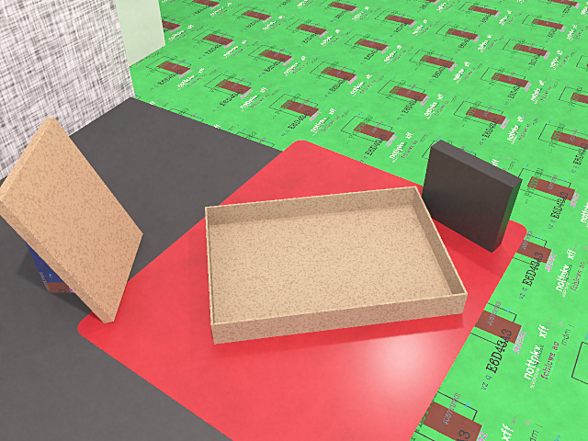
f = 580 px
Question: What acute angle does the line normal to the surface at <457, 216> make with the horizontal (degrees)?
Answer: 0

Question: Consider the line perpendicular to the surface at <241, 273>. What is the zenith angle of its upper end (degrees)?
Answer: 0

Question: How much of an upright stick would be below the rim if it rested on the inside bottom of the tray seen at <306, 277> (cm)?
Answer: 3.6

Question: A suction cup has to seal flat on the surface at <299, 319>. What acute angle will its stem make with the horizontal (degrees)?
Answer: 1

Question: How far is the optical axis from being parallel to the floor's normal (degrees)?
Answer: 47

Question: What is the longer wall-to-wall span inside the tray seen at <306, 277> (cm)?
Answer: 31.7

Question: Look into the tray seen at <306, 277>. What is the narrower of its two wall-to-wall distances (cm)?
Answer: 21.3

